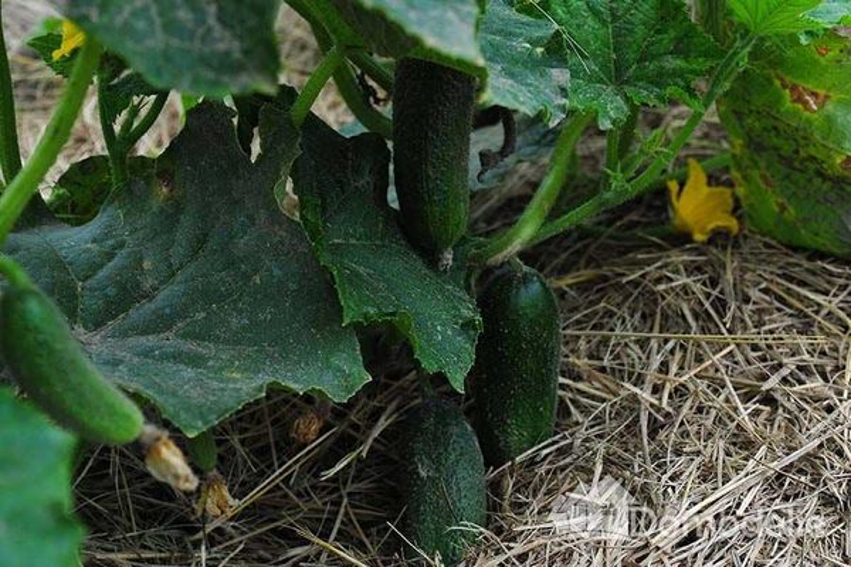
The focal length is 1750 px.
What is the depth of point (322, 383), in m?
0.782
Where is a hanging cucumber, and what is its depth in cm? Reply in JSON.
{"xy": [433, 153], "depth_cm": 86.5}
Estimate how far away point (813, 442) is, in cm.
91.6
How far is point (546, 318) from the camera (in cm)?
91.6
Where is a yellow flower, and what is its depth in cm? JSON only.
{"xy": [701, 206], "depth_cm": 107.6}
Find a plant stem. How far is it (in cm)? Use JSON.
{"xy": [658, 160], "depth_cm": 93.0}
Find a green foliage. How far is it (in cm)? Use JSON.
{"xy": [377, 253], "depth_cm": 86.4}
